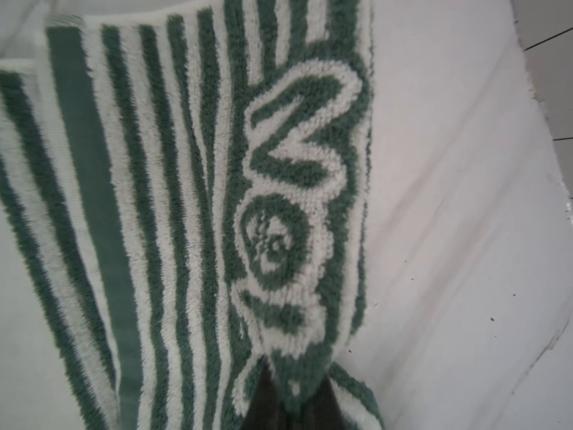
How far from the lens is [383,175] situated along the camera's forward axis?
17.1cm

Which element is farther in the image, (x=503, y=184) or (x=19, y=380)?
(x=503, y=184)

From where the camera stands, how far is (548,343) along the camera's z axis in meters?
0.207

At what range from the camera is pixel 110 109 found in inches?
5.19

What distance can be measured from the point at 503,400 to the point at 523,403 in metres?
0.023

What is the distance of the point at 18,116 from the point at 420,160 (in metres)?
0.243

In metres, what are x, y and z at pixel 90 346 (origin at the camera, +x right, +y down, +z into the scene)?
(-0.121, 0.076, 0.152)

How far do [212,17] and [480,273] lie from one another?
25.0 centimetres

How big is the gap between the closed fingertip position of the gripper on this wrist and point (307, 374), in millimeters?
29

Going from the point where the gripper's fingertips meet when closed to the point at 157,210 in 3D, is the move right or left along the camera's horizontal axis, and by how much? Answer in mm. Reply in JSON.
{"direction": "left", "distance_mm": 78}

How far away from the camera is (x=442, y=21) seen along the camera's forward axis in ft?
0.546

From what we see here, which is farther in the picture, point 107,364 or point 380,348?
point 380,348

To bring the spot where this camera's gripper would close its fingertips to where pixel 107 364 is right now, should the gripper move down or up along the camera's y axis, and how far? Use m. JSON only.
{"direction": "down", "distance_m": 0.037}

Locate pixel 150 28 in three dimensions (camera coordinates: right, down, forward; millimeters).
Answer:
(-72, -92, 130)

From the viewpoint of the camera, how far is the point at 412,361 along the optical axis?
0.190 metres

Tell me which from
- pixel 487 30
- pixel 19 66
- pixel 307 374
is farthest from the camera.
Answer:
pixel 487 30

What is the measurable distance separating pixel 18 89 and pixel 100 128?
0.139 ft

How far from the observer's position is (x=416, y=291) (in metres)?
0.184

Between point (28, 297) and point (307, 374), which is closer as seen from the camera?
point (307, 374)

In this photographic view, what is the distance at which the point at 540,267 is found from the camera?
198 mm

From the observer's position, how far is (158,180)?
139 millimetres

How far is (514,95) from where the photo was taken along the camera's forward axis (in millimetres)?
181

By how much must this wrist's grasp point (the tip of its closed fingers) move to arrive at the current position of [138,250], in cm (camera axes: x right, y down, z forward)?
(-9.0, -3.1, 4.8)

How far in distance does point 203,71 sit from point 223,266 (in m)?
0.105

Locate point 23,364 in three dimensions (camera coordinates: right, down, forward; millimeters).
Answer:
(-158, 84, 148)

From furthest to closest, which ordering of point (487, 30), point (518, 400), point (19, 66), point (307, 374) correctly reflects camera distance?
point (518, 400) > point (487, 30) > point (19, 66) > point (307, 374)

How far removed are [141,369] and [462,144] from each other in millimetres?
265
